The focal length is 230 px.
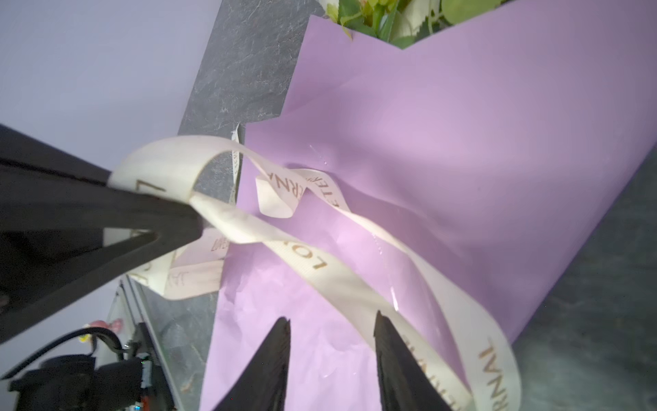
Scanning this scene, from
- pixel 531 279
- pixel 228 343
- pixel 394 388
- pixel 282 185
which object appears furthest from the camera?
pixel 228 343

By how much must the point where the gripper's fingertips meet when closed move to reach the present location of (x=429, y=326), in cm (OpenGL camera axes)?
(5.6, -1.8, -3.7)

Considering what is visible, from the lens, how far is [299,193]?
0.158m

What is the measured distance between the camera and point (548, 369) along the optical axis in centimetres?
11.8

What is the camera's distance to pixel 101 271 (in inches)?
3.57

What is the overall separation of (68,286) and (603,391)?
0.759 feet

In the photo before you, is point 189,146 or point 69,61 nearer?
point 189,146

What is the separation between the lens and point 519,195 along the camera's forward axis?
11.3 centimetres

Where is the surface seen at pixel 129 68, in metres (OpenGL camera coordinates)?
(-0.441, 0.262, -0.499)

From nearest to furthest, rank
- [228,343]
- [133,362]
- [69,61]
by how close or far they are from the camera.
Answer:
[228,343], [133,362], [69,61]

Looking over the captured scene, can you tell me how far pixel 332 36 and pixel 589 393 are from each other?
0.272 metres

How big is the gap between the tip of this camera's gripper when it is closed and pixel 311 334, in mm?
89

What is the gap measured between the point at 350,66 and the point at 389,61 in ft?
0.128

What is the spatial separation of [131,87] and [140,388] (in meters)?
0.544

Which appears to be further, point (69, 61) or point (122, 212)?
point (69, 61)

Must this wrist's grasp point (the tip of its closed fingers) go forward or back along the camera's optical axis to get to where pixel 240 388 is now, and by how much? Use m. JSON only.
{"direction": "back", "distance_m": 0.035}

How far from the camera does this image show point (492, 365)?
0.105 metres

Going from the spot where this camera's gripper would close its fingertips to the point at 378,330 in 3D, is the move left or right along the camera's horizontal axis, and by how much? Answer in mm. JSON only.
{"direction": "right", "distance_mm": 19}

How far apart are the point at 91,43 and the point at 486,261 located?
72.4 cm

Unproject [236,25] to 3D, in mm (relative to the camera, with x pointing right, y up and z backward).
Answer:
(-196, 330, -470)

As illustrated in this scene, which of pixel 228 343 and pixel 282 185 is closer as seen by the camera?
pixel 282 185

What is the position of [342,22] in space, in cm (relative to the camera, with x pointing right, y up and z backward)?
(0.8, 13.4, -18.8)

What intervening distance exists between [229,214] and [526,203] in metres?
0.137

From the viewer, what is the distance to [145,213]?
0.280ft

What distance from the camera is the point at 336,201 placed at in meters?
0.162

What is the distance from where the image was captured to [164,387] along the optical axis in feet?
1.125

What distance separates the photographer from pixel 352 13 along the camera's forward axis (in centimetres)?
19.5
